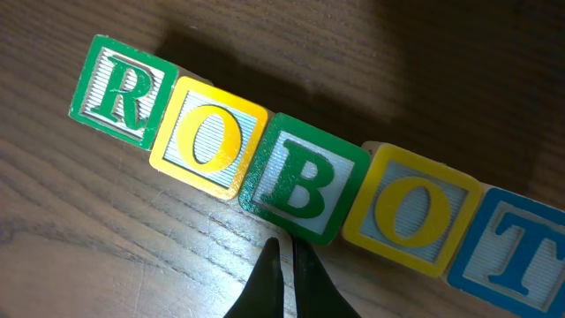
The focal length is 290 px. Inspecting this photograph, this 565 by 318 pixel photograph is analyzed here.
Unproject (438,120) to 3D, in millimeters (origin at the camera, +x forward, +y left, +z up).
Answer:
(104, -58, 13)

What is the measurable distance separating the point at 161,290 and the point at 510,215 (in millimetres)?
129

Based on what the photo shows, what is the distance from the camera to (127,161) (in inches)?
4.75

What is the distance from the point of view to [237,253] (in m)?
0.12

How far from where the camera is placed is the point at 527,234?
74mm

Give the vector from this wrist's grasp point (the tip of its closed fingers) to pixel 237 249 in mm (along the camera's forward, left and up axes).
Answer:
(22, 17, -3)

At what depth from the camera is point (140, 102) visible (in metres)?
0.09

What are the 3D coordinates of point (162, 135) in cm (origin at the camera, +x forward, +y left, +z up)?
(8.6, 3.5, 0.7)

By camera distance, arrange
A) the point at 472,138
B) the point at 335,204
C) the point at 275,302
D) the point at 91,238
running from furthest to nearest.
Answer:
the point at 91,238 > the point at 472,138 > the point at 335,204 > the point at 275,302

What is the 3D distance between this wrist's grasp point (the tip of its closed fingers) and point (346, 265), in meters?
0.03

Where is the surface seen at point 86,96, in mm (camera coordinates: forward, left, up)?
(87, 59, 19)

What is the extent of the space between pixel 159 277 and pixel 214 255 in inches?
1.07

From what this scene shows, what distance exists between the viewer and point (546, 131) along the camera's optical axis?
99 mm

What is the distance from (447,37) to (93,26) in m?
0.14

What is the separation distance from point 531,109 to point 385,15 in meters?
0.06

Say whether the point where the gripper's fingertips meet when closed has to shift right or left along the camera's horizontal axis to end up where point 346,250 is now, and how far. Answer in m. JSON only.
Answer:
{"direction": "right", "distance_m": 0.026}

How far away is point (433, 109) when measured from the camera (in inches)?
4.08

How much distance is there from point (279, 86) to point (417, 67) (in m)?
0.05

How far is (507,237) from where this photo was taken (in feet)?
0.25

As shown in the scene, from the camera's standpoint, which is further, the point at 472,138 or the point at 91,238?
the point at 91,238

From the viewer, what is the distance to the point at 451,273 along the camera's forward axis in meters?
0.08

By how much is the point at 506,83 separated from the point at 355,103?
5.2cm

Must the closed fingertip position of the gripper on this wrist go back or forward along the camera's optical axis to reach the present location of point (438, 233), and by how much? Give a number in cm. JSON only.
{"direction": "back", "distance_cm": 1.8}

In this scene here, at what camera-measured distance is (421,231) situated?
0.08 metres

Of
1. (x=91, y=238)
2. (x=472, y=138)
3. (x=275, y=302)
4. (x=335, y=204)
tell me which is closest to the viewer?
(x=275, y=302)

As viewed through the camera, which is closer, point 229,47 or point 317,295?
point 317,295

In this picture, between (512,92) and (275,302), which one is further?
(512,92)
